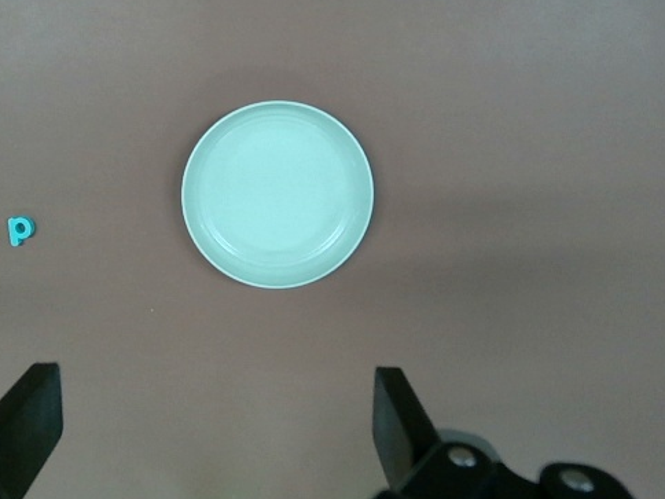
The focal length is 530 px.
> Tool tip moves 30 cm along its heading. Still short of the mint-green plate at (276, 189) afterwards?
Yes
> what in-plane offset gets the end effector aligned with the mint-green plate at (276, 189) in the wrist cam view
Right 3.5 cm, up 0.8 cm
